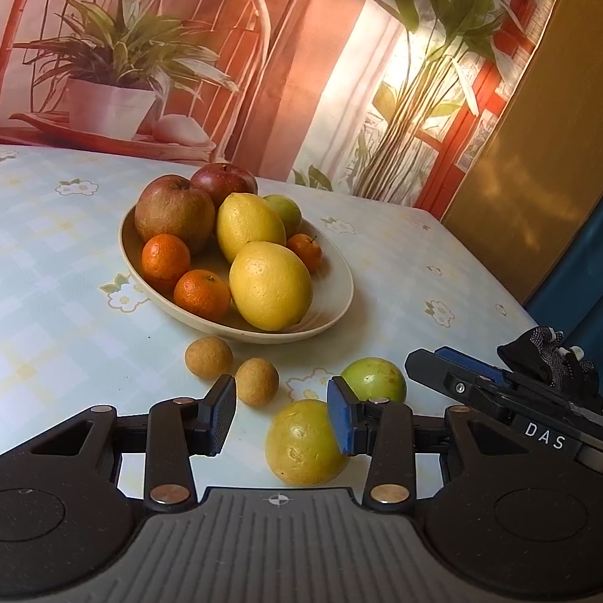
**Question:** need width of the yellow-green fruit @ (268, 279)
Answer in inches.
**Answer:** 2.1 in

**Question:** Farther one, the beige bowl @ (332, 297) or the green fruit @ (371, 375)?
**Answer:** the beige bowl

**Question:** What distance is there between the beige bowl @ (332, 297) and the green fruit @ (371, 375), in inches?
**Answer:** 4.2 in

